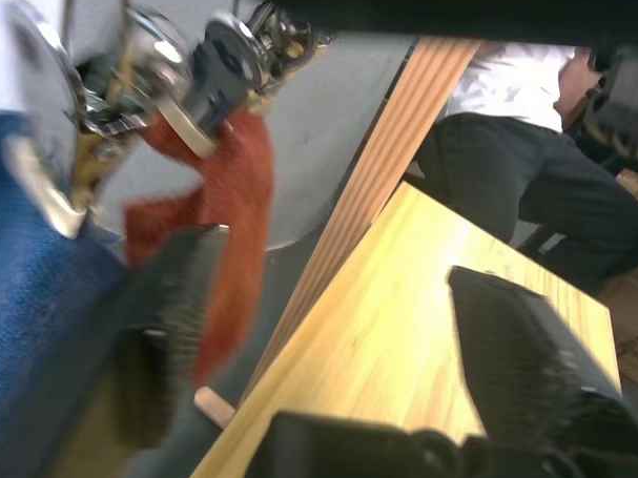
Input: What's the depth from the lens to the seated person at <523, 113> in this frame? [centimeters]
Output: 102.9 centimetres
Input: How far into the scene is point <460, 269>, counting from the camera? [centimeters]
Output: 10.9 centimetres
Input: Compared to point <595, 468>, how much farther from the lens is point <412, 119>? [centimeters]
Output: 30.9 centimetres
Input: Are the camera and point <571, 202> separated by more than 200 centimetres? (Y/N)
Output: N
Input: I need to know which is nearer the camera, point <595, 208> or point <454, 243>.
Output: Point <454, 243>
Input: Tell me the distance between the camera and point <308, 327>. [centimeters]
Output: 30.0 centimetres
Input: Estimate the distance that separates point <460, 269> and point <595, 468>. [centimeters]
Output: 6.2 centimetres
